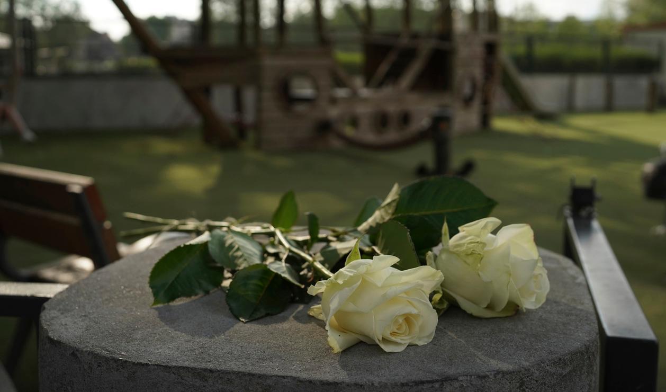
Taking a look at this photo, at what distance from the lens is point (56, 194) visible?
2055 millimetres

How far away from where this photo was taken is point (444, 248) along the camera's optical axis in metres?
0.93

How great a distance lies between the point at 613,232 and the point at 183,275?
4.02m

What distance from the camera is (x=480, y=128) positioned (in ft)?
39.5

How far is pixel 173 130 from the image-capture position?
1118 centimetres

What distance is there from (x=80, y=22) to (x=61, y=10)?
3273 mm

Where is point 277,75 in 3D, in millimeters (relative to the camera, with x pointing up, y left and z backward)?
(1501, 689, -8680)

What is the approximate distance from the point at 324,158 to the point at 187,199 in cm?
292

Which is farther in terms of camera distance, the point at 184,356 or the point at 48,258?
the point at 48,258

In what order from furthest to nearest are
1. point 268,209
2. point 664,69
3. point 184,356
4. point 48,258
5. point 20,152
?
point 664,69
point 20,152
point 268,209
point 48,258
point 184,356

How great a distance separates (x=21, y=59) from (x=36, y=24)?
88 centimetres

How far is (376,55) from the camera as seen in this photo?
40.6 ft

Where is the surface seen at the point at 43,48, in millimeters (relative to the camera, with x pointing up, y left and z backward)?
(2610, 5121, -12328)

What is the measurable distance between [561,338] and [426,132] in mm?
6469

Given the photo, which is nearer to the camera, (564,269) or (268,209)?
(564,269)

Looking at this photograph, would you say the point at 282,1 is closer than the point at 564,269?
No

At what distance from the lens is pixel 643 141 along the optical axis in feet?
33.2

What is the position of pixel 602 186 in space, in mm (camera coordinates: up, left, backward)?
(89, -2458, -6348)

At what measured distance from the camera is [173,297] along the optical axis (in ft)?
3.28

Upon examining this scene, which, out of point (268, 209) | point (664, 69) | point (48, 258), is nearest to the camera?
point (48, 258)

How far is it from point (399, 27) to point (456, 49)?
19511 mm

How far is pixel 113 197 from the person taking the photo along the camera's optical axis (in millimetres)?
5688

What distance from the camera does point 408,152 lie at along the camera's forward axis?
886 cm
